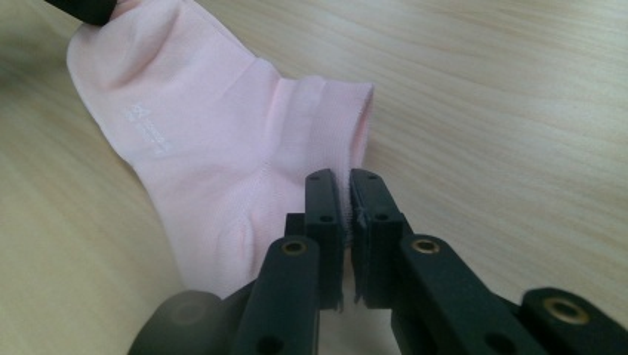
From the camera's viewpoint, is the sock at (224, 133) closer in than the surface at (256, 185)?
No
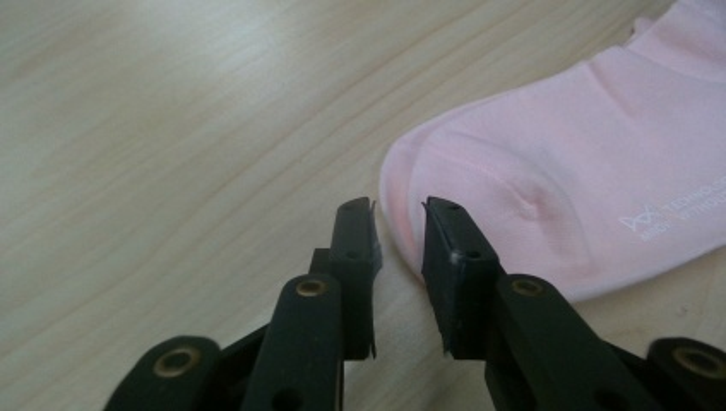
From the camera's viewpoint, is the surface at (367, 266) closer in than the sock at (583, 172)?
Yes
